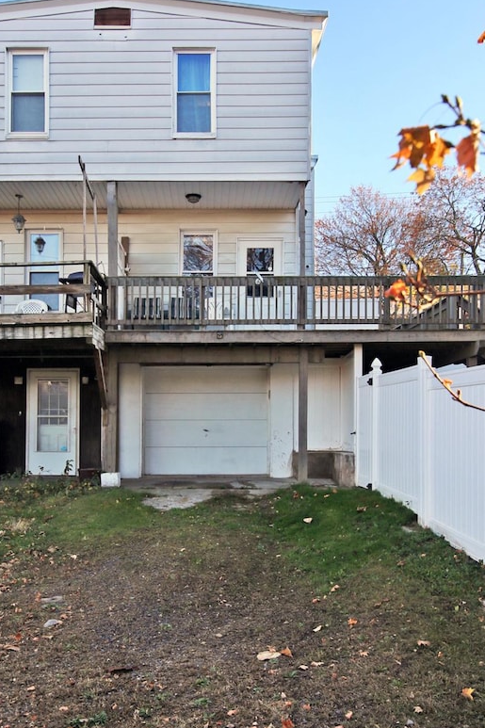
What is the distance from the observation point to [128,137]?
36.9 feet

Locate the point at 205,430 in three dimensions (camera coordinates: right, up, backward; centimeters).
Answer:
(-70, -127, -1253)

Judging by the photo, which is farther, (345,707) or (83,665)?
(83,665)

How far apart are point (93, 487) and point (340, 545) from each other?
217 inches

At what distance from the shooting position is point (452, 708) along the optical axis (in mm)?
3170

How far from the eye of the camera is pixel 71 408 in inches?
490

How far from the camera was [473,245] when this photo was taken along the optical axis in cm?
2523

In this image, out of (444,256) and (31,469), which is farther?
(444,256)

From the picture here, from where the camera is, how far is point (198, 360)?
1136 cm

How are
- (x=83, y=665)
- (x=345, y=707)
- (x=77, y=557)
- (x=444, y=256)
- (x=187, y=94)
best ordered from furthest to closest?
(x=444, y=256), (x=187, y=94), (x=77, y=557), (x=83, y=665), (x=345, y=707)

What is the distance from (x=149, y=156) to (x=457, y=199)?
17.8 m

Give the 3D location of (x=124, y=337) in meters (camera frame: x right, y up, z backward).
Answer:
(-1.90, 0.43, -10.67)

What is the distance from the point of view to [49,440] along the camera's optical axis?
12.4 meters

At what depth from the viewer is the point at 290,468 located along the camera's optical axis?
39.2 feet

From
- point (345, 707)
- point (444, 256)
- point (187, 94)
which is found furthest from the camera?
point (444, 256)

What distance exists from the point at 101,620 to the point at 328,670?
1.85 metres

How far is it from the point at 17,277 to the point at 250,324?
4878 millimetres

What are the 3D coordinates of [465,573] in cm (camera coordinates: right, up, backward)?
(165, -155, -489)

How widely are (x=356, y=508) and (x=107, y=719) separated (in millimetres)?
4965

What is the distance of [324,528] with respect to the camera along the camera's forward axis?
719cm

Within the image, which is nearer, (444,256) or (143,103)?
(143,103)

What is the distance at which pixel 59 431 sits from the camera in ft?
40.6

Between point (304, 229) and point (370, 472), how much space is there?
4.49 m
